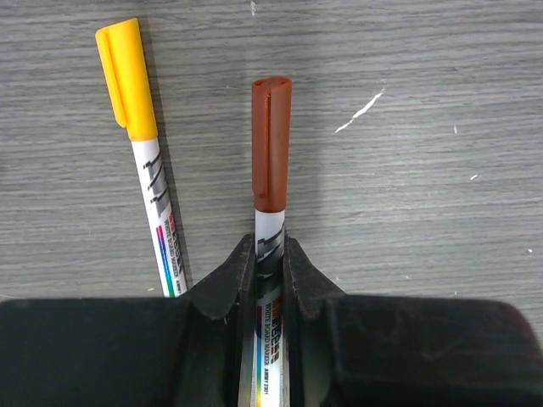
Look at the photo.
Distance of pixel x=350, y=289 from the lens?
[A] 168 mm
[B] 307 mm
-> A
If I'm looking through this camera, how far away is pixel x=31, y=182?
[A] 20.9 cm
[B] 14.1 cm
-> B
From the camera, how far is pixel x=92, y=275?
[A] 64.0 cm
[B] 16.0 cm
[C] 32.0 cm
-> B
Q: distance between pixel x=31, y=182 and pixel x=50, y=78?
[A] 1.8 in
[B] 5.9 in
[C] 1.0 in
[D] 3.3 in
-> A
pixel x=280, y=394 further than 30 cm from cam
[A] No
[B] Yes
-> A
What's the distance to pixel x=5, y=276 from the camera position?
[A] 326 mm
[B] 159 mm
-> B
